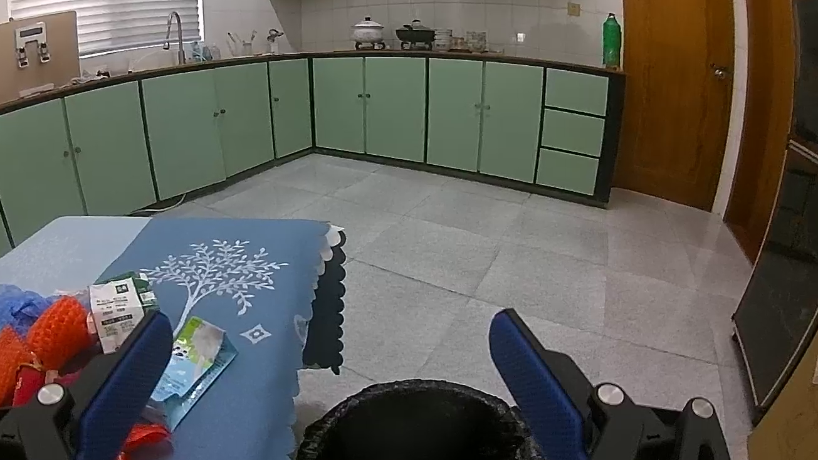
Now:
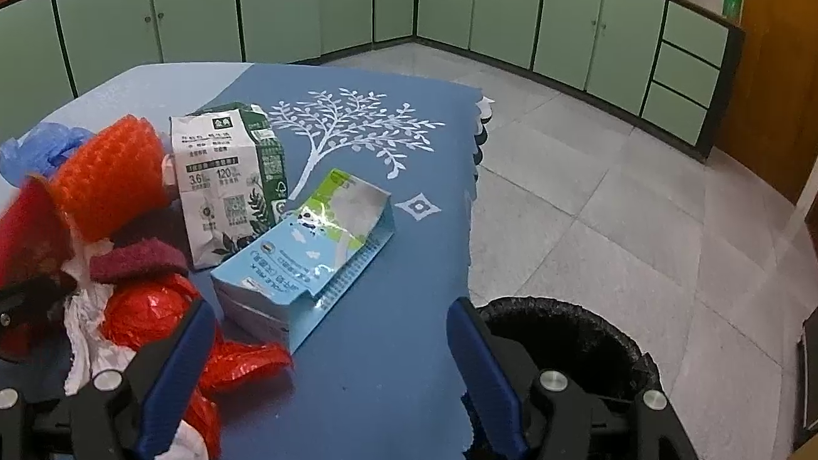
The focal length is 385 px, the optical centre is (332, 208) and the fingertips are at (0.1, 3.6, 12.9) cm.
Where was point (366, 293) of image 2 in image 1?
[216, 393]
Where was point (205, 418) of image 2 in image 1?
out of view
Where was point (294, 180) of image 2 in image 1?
[176, 321]
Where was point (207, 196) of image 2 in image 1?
[116, 339]
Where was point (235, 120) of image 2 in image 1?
[129, 286]
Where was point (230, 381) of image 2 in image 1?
[133, 442]
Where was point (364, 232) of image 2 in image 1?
[212, 356]
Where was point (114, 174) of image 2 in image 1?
[63, 334]
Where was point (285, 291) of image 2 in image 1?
[162, 393]
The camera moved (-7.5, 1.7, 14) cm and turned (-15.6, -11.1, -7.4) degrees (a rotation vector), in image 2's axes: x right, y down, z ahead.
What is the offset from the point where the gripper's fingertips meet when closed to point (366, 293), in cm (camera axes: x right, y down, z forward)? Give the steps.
Same point in image 1: (216, 393)
Lens distortion: too large to triangulate
Depth by eye ≈ 21.6 cm
Right of the camera = (x - centre x) · depth / focal length = (366 - 332) · 21.6 / 385 = 1.9 cm
Down from the camera = (y - centre y) · depth / focal length = (293 - 208) · 21.6 / 385 = 4.8 cm
From the fingertips = (right, down, depth) - fingertips = (1.9, 4.8, 21.6) - (0.1, 3.6, 12.9) = (1.8, 1.2, 8.7) cm
Between the fingers? no
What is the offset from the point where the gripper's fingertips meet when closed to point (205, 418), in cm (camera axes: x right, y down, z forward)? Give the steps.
Same point in image 1: out of view, so can't triangulate
Depth by eye ≈ 12.4 cm
Right of the camera ≈ -4.8 cm
Down from the camera ≈ 8.0 cm
From the fingertips = (right, down, depth) - fingertips = (-4.8, 8.0, 12.4) - (0.1, 3.6, 12.9) = (-4.9, 4.4, -0.5) cm
Between the fingers? no
